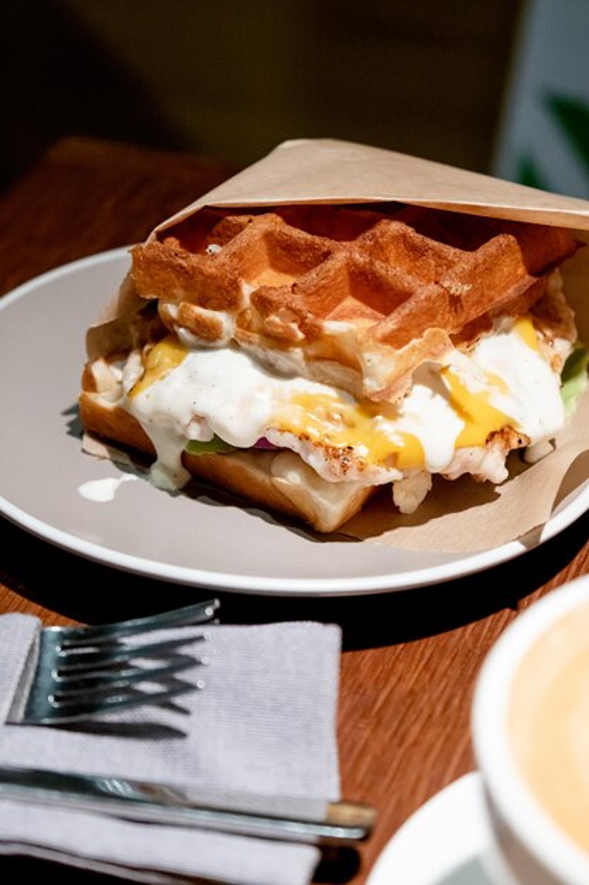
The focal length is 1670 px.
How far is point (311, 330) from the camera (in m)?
0.479
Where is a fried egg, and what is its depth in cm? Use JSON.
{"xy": [348, 422], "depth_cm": 47.8}
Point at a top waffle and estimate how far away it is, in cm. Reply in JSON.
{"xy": [345, 283], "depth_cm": 50.2}
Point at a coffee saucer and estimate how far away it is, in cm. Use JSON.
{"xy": [439, 840], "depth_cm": 35.5}
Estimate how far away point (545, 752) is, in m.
0.322
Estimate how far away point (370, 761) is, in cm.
40.6
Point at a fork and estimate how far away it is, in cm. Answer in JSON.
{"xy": [112, 666], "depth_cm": 41.3}
